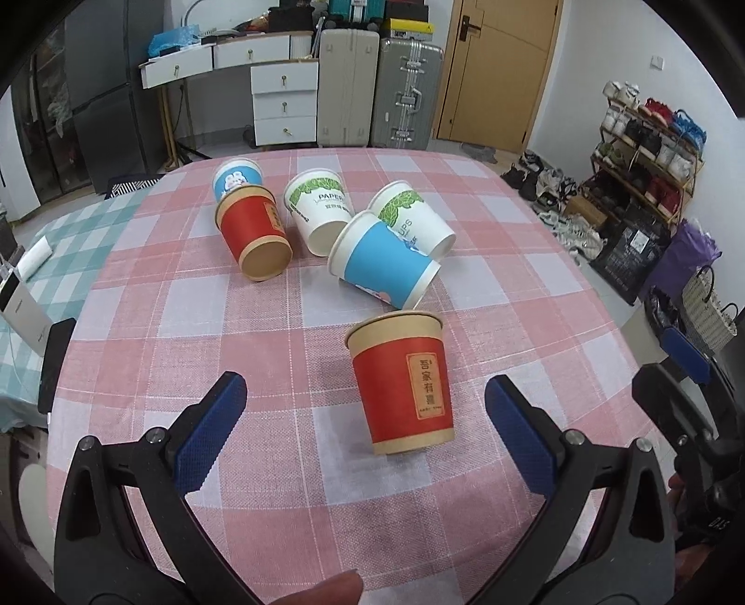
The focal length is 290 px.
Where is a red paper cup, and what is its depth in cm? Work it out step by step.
Pixel: (396, 349)
Opposite edges: (359, 390), (446, 371)
Apparent size = sqrt((446 - 359)^2 + (390 - 371)^2) = 89 px
Actual size: about 5.6 cm
Depth = focal length * actual size / apparent size = 290 * 5.6 / 89 = 18.2 cm
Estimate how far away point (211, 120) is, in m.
1.522
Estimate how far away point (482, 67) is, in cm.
155.9
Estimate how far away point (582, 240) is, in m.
1.153
